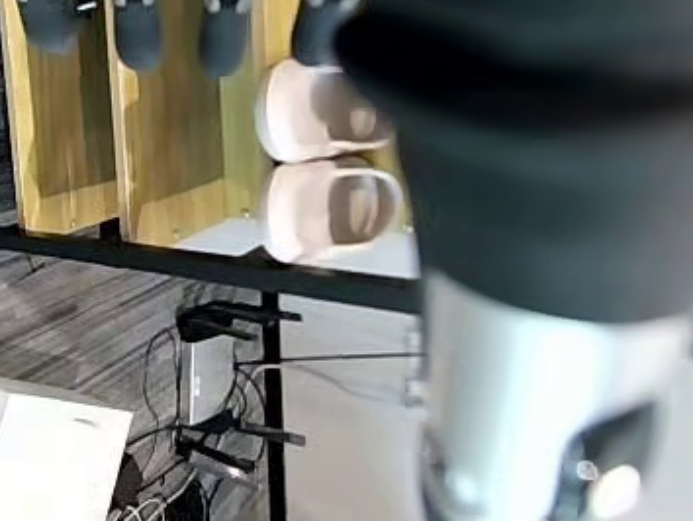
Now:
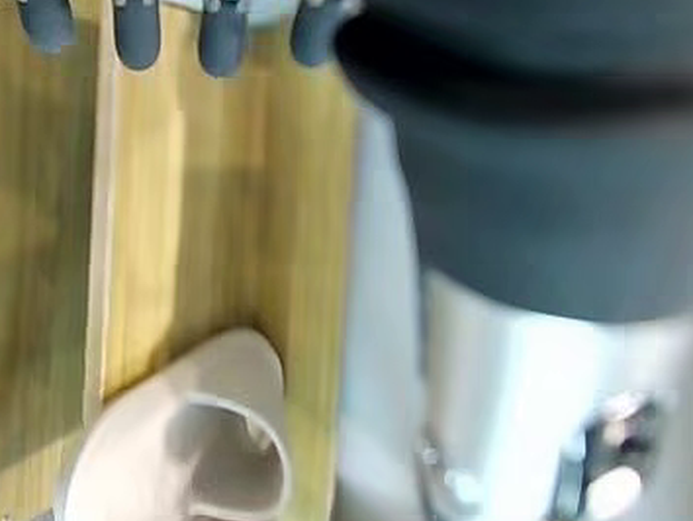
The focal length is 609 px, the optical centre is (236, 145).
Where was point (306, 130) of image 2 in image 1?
out of view
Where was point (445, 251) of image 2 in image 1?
on the gripper
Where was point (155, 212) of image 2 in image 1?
out of view
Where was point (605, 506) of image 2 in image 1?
on the gripper
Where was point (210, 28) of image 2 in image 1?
on the gripper
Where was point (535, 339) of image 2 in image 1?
on the gripper
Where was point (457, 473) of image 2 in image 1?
on the gripper
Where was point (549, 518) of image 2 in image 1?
on the gripper
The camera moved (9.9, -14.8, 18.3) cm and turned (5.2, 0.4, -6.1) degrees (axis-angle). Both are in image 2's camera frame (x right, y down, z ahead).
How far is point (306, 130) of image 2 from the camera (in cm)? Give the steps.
In image 1: out of view, so can't triangulate
Estimated depth: about 50.8 cm
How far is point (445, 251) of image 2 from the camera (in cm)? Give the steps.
In image 1: it moves with the camera, so can't triangulate
Estimated depth: about 8.2 cm
